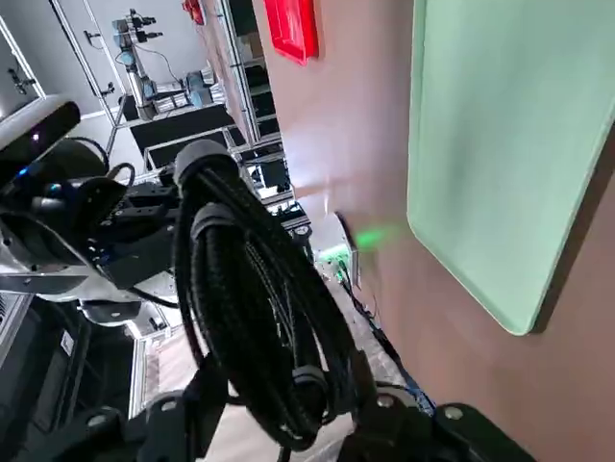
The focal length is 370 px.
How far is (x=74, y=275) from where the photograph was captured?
309mm

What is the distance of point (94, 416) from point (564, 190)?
383 millimetres

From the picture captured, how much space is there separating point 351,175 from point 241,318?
2.541 feet

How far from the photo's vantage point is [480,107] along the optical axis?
0.404 meters

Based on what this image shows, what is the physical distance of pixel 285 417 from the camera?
5.73 inches

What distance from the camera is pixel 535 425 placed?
0.494 meters

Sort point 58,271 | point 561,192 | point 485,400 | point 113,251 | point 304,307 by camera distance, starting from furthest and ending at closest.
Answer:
point 485,400, point 561,192, point 58,271, point 113,251, point 304,307

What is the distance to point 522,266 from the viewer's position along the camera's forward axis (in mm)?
420

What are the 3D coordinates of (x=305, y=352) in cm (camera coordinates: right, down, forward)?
(-0.2, 5.3, 16.5)

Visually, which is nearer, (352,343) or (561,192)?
(352,343)

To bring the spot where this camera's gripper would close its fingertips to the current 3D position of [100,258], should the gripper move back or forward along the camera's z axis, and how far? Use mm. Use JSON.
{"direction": "forward", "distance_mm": 89}

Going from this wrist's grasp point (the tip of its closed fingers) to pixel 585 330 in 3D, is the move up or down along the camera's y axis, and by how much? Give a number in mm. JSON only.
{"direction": "down", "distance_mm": 42}

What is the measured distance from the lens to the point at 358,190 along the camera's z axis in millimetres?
872

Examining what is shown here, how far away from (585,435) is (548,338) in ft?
0.366

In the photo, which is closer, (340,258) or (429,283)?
(429,283)

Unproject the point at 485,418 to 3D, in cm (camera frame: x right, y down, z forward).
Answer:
(4.6, 4.8, 9.6)

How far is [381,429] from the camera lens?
0.302 feet

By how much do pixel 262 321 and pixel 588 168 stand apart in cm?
30.4

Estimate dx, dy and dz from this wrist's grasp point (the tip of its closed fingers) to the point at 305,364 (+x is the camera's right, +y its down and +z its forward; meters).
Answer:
(0.007, 0.004, 0.010)

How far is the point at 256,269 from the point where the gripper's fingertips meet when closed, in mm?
42

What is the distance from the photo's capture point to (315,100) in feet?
3.198

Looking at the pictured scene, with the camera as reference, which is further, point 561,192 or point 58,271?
point 561,192

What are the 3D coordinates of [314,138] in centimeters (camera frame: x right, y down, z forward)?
(1.8, -27.9, 110.0)

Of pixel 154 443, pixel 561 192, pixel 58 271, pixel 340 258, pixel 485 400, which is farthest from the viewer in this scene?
pixel 340 258

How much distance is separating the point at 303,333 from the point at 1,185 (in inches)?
8.41

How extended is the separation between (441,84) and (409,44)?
0.281ft

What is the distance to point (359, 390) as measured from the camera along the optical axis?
11.7cm
